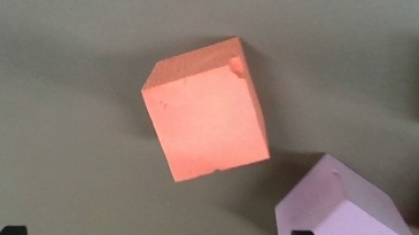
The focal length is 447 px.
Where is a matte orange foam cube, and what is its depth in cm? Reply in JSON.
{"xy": [206, 107], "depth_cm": 25.3}
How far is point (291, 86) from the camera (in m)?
0.308
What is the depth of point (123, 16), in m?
0.305
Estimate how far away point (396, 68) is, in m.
0.297
